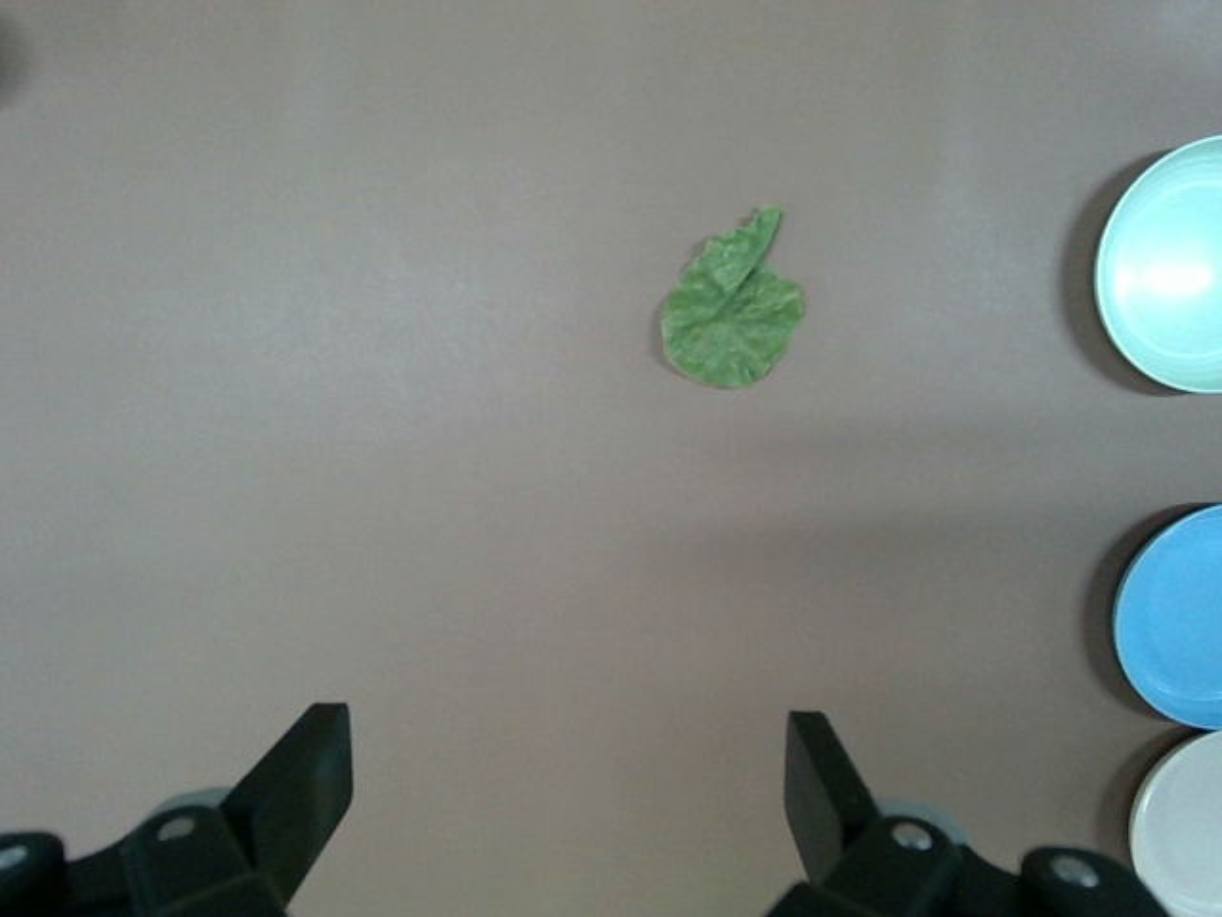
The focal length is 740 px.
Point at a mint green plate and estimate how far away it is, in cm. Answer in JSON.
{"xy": [1159, 247], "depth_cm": 59.9}
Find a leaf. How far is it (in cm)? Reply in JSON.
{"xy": [732, 314], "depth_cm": 60.3}
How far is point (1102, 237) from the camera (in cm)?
59.5
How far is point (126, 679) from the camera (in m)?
0.646
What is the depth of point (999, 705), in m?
0.649
